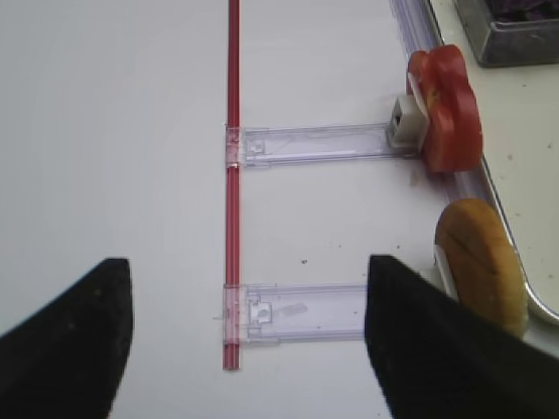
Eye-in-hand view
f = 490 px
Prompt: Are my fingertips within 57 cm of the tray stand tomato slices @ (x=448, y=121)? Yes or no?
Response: yes

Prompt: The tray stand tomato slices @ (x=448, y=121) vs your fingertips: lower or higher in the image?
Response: higher

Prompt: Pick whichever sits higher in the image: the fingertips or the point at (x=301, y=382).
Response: the fingertips

